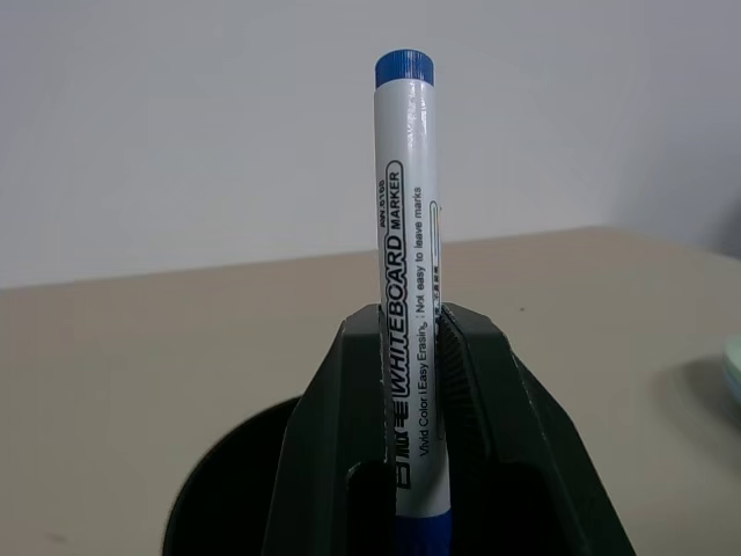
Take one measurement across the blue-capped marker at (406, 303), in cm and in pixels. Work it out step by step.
Actual size ≈ 1.2 cm
Edge pixels: (381, 304), (440, 302)
Apparent size = sqrt((440 - 381)^2 + (304 - 302)^2) = 59 px
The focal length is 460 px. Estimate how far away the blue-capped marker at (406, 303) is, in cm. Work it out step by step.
Depth = focal length * actual size / apparent size = 460 * 1.2 / 59 = 9.4 cm
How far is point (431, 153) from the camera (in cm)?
9.0
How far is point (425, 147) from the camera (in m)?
0.089
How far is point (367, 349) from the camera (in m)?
0.074
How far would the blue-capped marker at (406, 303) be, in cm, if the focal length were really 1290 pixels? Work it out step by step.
Depth = focal length * actual size / apparent size = 1290 * 1.2 / 59 = 26.2 cm
